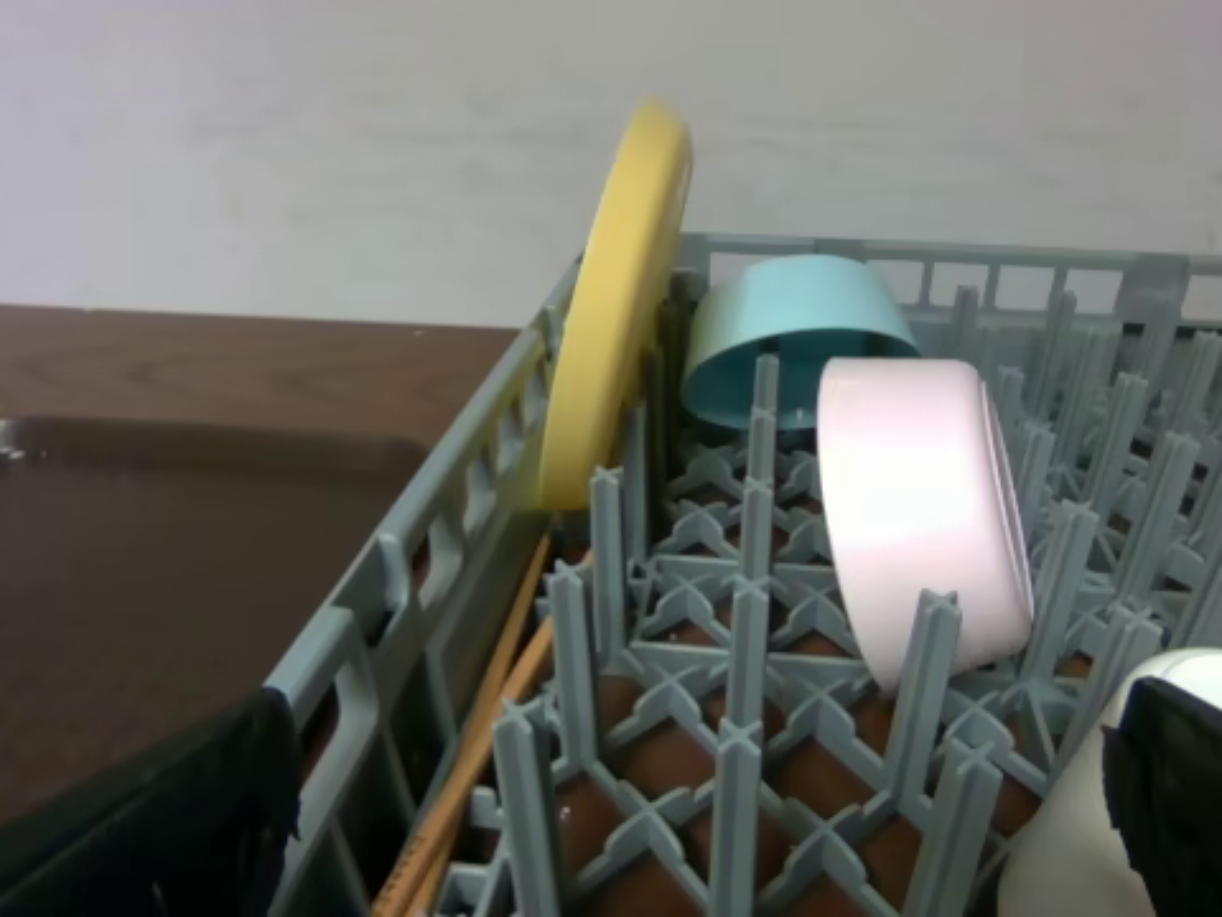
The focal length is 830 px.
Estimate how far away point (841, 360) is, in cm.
29.3
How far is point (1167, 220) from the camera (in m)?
0.546
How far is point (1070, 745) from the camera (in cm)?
25.6
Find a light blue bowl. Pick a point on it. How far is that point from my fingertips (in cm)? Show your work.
Where the fingertips would meet: pixel (688, 758), depth ≈ 9.5 cm
Light blue bowl: pixel (808, 309), depth ≈ 35.6 cm
Ahead = object depth - fingertip depth = 35.6 - 9.5 = 26.1 cm
Right of the fingertips ≈ 5.1 cm
Down from the fingertips ≈ -9.7 cm
Total distance = √(ahead² + right² + down²) = √(26.1² + 5.1² + (-9.7)²) = 28.3 cm
